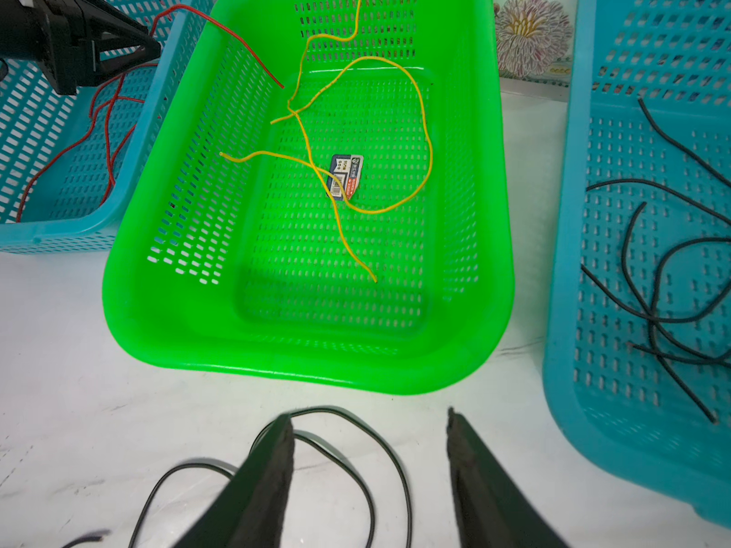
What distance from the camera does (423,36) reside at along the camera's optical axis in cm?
32.8

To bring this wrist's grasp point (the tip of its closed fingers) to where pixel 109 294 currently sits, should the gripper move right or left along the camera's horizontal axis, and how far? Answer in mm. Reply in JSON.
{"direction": "left", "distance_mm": 166}

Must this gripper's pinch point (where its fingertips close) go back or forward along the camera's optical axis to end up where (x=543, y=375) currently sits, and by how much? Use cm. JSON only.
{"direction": "forward", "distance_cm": 5.2}

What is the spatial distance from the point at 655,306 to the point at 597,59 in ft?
0.717

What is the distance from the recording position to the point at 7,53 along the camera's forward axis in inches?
9.68

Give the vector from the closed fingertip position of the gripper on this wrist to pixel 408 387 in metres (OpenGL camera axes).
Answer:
(0.021, -0.009, -0.068)

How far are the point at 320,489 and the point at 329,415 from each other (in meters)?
0.048

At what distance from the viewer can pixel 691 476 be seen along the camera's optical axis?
130mm

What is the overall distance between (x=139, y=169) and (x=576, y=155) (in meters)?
0.300

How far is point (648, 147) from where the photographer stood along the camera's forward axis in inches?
11.32

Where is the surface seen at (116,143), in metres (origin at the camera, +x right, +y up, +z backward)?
(-0.314, 0.154, -0.385)

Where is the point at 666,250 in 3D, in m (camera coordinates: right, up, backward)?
(0.255, 0.018, -0.255)

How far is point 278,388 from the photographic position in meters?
0.266

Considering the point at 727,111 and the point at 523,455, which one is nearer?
the point at 523,455

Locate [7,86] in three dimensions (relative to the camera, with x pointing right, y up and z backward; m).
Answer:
(-0.411, 0.201, -0.349)

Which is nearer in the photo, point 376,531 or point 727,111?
point 376,531

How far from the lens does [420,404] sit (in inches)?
9.74

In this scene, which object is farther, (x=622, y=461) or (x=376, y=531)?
(x=376, y=531)

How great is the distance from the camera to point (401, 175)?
0.313 metres

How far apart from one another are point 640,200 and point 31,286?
2.026 feet

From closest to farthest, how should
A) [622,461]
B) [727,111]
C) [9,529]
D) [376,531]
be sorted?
[622,461]
[376,531]
[9,529]
[727,111]

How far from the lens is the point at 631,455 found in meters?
0.136

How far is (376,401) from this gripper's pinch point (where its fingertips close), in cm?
16.3

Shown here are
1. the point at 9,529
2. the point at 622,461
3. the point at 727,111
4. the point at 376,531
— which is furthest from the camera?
the point at 727,111

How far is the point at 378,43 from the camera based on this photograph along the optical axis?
13.51 inches

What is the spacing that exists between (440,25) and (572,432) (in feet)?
1.159

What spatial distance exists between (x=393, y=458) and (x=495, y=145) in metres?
0.223
